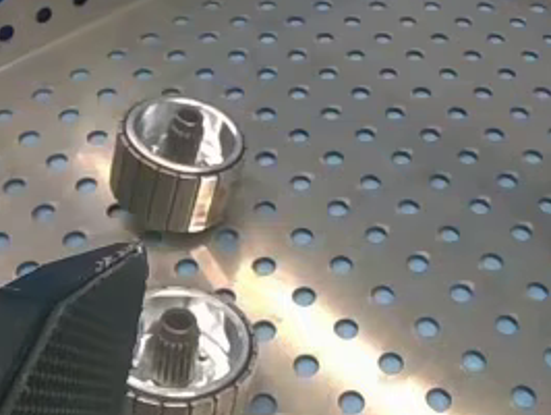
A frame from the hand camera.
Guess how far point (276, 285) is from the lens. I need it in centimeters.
Approx. 25.1 centimetres.
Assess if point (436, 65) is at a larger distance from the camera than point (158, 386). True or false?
True.
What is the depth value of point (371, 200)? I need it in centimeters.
Approx. 27.6 centimetres.
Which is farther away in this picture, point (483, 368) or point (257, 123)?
Point (257, 123).
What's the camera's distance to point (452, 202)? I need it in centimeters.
Approx. 27.7 centimetres.
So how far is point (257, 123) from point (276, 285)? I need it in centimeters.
Approx. 7.3 centimetres.
